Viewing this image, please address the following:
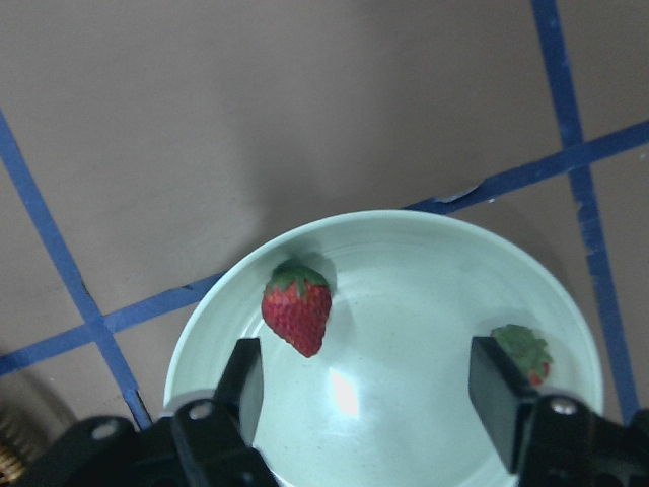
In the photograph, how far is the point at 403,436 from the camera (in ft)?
0.783

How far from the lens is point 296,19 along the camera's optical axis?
0.645 feet

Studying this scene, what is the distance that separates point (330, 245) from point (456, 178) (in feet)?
0.211

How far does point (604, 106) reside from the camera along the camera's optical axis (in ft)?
0.666

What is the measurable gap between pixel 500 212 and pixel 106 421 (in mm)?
177

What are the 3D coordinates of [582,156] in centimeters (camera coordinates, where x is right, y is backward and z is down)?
(11.0, -20.9, -3.8)

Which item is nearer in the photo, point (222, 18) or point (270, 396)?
point (222, 18)

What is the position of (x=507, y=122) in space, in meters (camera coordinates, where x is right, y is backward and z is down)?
(0.076, -0.205, -0.052)

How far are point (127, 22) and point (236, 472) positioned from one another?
18.8 cm

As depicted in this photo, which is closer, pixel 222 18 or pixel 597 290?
pixel 222 18

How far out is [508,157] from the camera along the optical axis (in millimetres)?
209

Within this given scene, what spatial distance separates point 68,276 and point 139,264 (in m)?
0.035

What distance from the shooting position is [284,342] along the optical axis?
227mm

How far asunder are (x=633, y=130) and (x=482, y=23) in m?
0.081

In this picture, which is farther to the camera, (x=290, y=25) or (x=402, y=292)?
(x=402, y=292)

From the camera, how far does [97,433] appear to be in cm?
9.8

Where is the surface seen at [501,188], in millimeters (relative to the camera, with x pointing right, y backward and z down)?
(76, -213, -24)

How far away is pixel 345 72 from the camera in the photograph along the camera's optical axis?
20.1 centimetres

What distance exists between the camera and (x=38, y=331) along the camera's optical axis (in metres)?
0.233

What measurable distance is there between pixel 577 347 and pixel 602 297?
0.030 metres

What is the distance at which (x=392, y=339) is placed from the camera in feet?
0.741
